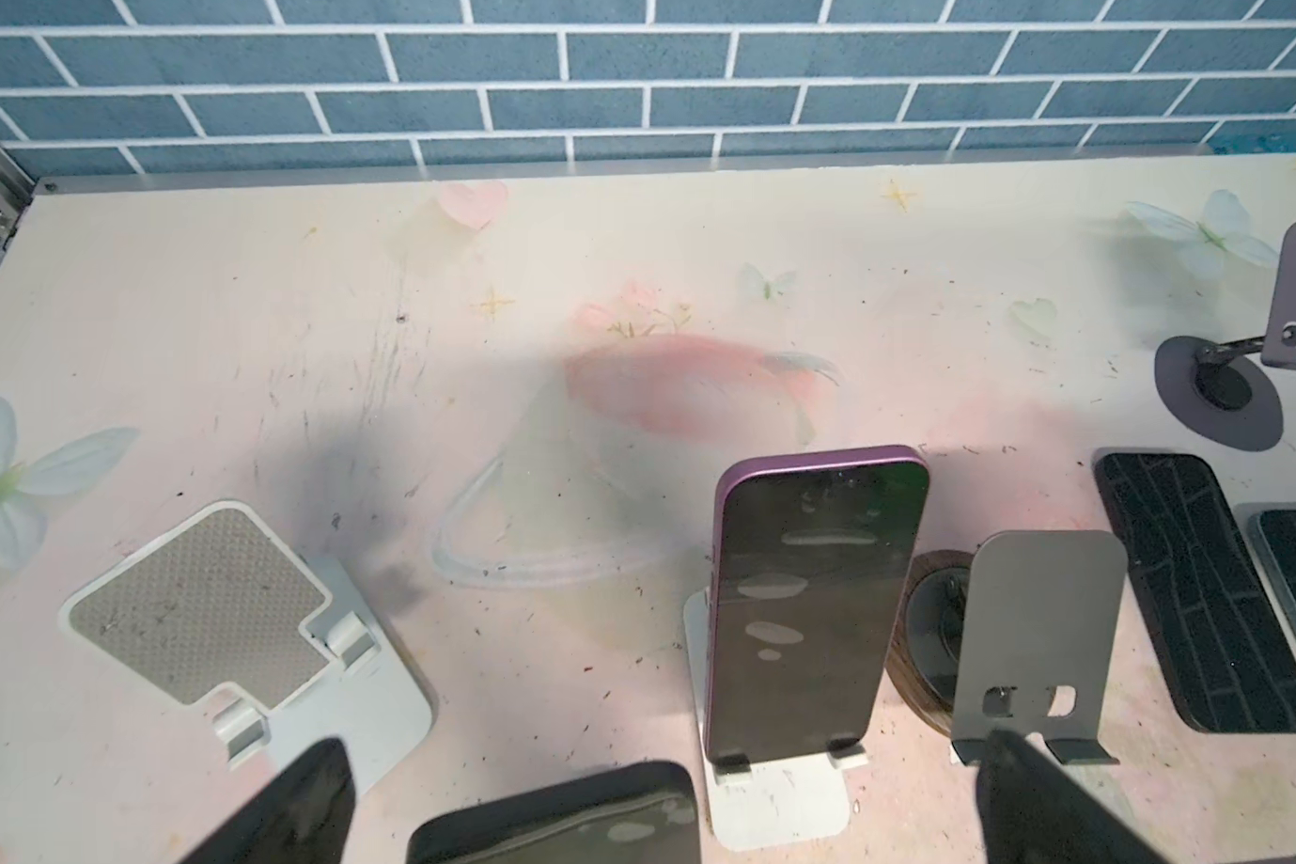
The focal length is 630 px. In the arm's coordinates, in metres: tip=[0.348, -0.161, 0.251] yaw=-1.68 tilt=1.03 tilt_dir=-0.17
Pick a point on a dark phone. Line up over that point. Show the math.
Dark phone: pixel (558, 840)
Going straight down, the gripper lands at: (640, 768)
Offset right in the picture ≈ -0.019 m
Offset up in the picture ≈ -0.013 m
Picture right, in the arm's axes = (cos(yaw), sin(yaw)) = (cos(-1.68), sin(-1.68)) = (-0.109, -0.994)
Picture up, in the arm's axes = (-sin(yaw), cos(yaw)) = (0.994, -0.109)
Move = offset right × picture right + offset up × picture up = -0.019 × (-0.109, -0.994) + (-0.013) × (0.994, -0.109) = (-0.011, 0.020) m
Goal = tip + move = (0.348, -0.161) + (-0.011, 0.020) = (0.337, -0.141) m
Distance to move = √((-0.011)² + 0.020²) = 0.023 m
Lined up already (within 0.02 m)? 0.023 ≥ 0.02, so no
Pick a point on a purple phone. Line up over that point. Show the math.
Purple phone: pixel (813, 608)
Going straight down, the gripper lands at: (640, 768)
Offset right in the picture ≈ 0.064 m
Offset up in the picture ≈ 0.048 m
Picture right, in the arm's axes = (cos(yaw), sin(yaw)) = (cos(-1.68), sin(-1.68)) = (-0.109, -0.994)
Picture up, in the arm's axes = (-sin(yaw), cos(yaw)) = (0.994, -0.109)
Move = offset right × picture right + offset up × picture up = 0.064 × (-0.109, -0.994) + 0.048 × (0.994, -0.109) = (0.041, -0.069) m
Goal = tip + move = (0.348, -0.161) + (0.041, -0.069) = (0.389, -0.230) m
Distance to move = √(0.041² + (-0.069)²) = 0.080 m
Lined up already (within 0.02 m)? 0.080 ≥ 0.02, so no
